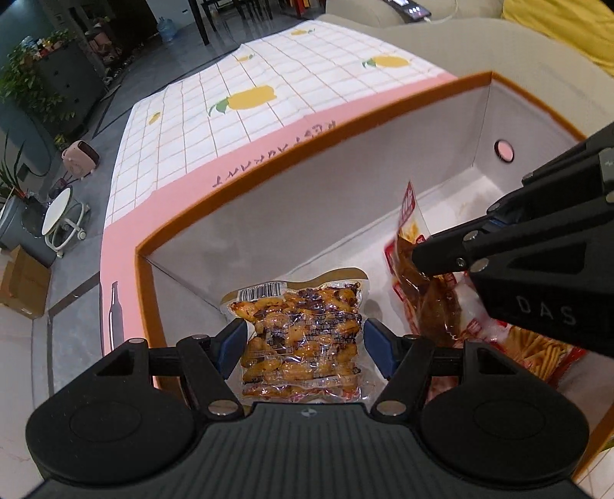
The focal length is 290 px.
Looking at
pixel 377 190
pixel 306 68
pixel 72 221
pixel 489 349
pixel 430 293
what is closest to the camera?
pixel 489 349

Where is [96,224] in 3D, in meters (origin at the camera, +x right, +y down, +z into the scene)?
(-0.977, -0.150, 1.050)

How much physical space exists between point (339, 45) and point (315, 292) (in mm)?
552

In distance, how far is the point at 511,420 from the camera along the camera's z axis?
0.05 metres

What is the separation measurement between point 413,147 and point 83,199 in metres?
1.73

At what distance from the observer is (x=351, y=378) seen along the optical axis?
133 millimetres

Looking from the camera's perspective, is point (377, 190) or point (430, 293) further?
point (377, 190)

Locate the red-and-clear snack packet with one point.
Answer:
(425, 280)

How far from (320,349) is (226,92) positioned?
50.1 centimetres

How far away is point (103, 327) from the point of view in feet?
0.88

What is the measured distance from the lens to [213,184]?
328 millimetres

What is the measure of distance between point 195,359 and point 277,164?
113 mm

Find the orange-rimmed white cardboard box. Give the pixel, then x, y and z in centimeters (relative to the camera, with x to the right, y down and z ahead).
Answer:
(334, 215), at (1.9, -3.2, 21.3)

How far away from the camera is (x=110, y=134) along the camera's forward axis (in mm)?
1580

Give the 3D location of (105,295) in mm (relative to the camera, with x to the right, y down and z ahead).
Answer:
(-254, 48, 291)

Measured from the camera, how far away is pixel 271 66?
0.47 m

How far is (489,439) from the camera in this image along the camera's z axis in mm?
43

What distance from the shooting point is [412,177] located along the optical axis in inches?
8.74

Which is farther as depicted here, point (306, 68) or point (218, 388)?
point (306, 68)
